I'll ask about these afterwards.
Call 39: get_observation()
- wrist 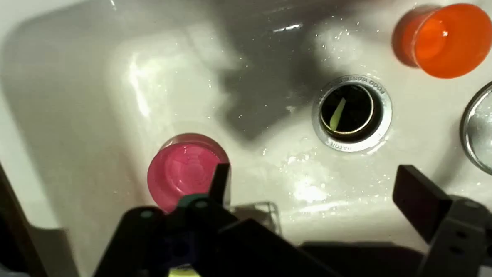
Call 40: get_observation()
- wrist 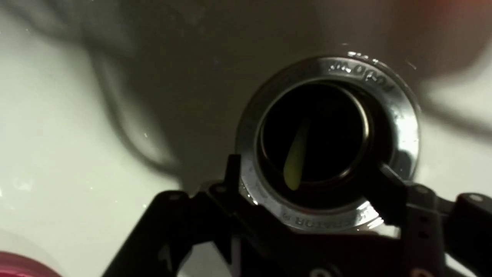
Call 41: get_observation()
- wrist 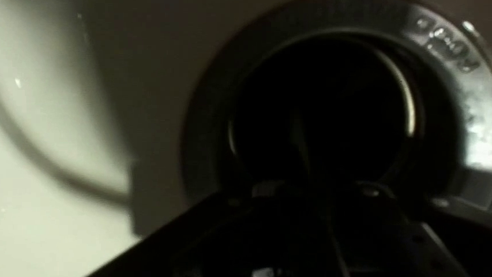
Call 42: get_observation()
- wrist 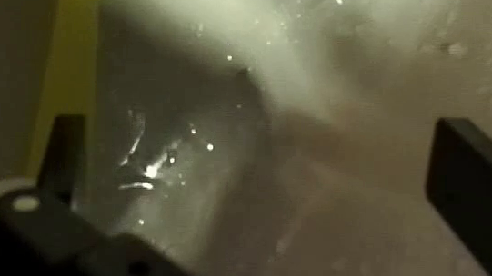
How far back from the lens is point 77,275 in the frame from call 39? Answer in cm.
Approximately 34.8 cm
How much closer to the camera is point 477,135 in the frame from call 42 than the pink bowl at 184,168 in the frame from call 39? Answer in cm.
32.7 cm
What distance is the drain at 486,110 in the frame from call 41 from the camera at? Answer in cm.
Approximately 14.8 cm
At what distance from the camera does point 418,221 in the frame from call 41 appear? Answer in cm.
Approximately 11.8 cm
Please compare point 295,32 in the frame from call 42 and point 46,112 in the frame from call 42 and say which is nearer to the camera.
Point 46,112 in the frame from call 42
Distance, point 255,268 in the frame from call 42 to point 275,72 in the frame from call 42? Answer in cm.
Approximately 7.0 cm
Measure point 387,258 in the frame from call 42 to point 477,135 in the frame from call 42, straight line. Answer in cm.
Approximately 7.7 cm
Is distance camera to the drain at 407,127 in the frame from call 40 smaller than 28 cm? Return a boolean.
True
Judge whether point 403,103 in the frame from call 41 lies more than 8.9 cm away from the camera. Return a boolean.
True
